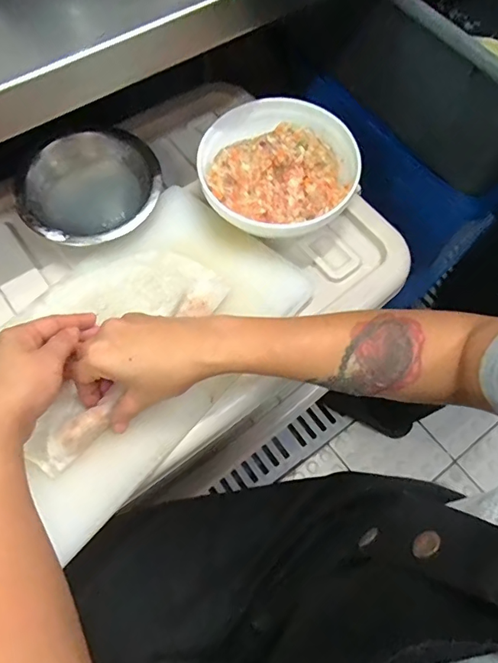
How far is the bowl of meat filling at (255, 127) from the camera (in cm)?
50.2
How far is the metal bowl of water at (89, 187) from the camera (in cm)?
49.9
